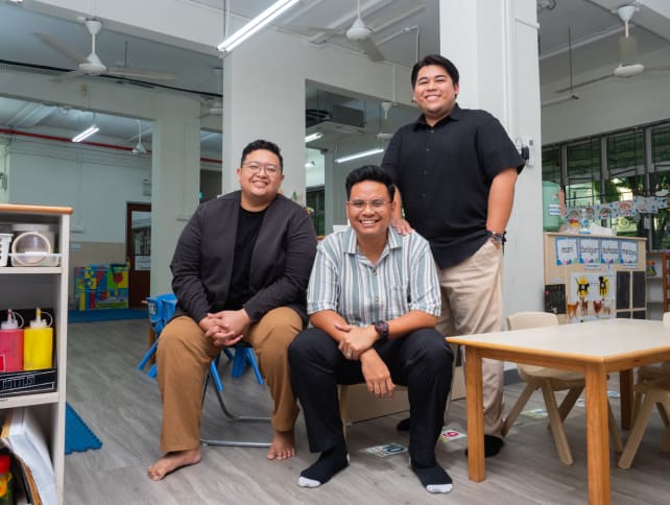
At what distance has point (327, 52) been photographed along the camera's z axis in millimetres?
6230

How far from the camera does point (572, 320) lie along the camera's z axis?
11.9 ft

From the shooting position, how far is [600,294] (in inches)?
152

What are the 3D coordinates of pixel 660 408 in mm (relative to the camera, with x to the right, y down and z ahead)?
(1370, 657, 2297)

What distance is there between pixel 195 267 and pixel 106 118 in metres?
8.72

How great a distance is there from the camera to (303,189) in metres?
5.82

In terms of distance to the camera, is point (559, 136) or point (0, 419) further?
point (559, 136)

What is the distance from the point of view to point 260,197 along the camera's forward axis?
2297 millimetres

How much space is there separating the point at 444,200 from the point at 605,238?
232cm

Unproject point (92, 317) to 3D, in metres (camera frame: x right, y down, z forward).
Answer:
(-3.75, 1.01, 8.43)

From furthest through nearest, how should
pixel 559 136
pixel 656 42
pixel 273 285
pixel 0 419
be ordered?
pixel 559 136
pixel 656 42
pixel 273 285
pixel 0 419

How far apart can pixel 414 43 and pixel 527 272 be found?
12.7 ft

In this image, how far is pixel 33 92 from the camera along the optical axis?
7324mm

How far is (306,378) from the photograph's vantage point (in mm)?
1885

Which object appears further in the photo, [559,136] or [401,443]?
[559,136]

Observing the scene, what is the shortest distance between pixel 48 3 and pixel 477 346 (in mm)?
4565

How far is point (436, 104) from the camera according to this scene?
89.7 inches

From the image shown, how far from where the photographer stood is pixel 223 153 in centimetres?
551

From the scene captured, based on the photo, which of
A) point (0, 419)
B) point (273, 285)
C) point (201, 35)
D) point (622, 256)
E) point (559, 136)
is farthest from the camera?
point (559, 136)

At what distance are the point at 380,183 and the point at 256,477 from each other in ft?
3.74

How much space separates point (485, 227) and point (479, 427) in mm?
814

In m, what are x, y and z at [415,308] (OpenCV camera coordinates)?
(0.29, 0.20, 1.97)

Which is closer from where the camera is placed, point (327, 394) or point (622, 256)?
point (327, 394)
